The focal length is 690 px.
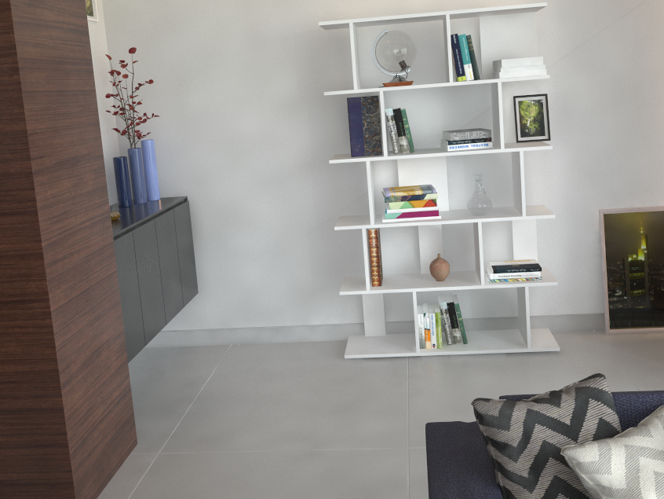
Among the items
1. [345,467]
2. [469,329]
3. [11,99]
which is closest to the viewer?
[11,99]

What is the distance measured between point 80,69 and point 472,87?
208 cm

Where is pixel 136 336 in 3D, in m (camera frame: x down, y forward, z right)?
(0.40, 3.27, -0.90)

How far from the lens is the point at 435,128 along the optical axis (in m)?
3.83

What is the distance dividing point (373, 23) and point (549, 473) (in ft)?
8.39

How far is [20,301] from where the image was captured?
2.45 meters

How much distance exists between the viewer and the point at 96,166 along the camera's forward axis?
9.18ft

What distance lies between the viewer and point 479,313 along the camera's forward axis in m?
4.06

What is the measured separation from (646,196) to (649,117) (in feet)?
1.42

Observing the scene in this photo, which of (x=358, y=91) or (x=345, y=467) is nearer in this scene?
(x=345, y=467)

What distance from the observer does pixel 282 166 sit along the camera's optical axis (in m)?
3.98

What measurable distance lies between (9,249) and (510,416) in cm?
173

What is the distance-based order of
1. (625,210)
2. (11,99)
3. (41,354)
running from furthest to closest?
(625,210) > (41,354) > (11,99)

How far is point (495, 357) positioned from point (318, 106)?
5.50ft

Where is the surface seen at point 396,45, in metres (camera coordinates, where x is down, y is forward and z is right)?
(-1.04, 3.45, 0.33)

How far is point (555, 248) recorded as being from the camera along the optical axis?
3923mm

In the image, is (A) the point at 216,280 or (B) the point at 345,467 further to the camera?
(A) the point at 216,280

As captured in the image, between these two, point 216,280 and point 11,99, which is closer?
point 11,99

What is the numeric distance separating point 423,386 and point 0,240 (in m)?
2.04

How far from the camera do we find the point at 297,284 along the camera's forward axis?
4.13 m

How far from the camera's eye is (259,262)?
4.13 meters

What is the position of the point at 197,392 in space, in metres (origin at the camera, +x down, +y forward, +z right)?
(0.72, 3.63, -0.68)

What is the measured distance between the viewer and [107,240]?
2894 millimetres
